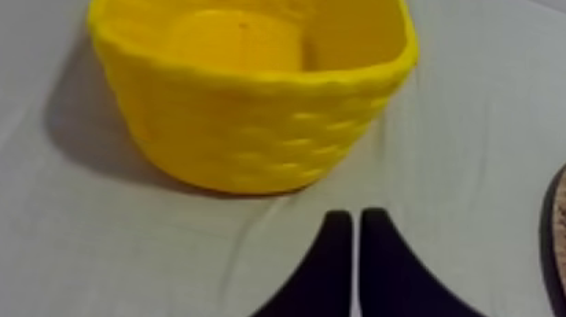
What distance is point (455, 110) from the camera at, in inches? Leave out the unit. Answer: 18
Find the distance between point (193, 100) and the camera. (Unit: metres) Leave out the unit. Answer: 0.27
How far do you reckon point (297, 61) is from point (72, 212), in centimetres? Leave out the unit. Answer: 24
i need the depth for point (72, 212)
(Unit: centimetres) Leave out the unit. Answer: 32
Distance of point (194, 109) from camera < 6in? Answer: no
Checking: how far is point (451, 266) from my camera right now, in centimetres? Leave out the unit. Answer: 34
